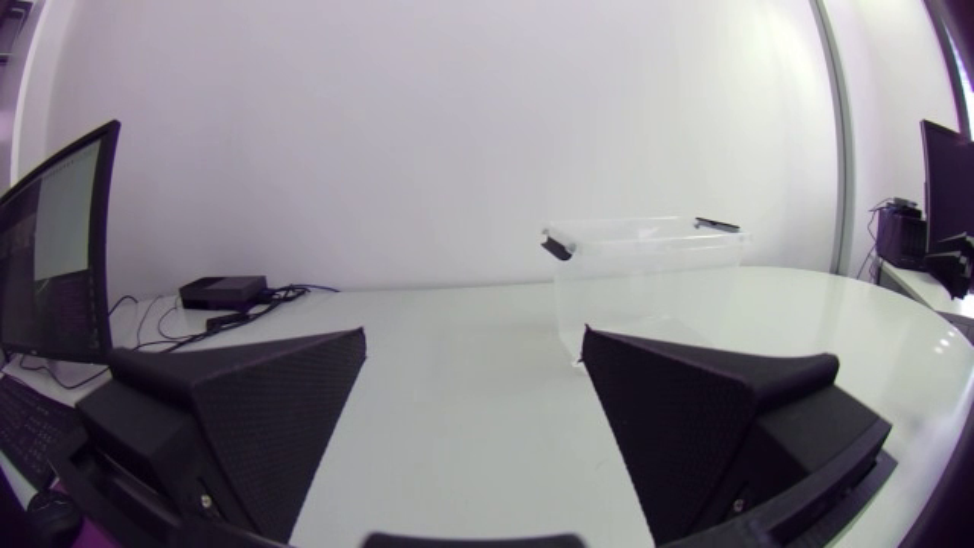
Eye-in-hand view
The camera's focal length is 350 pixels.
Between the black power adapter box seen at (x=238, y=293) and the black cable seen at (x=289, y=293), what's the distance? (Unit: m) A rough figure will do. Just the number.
0.14
